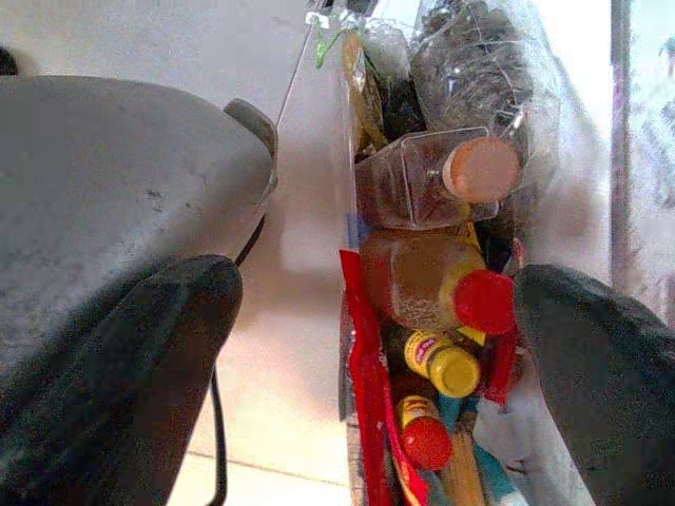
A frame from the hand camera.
(1) Of the door bin at (x=559, y=422) and point (x=267, y=421), which has the smaller depth?
Solution: door bin at (x=559, y=422)
(2) What's the distance from my viewpoint to point (x=25, y=325) (millimeters)?
Solution: 65
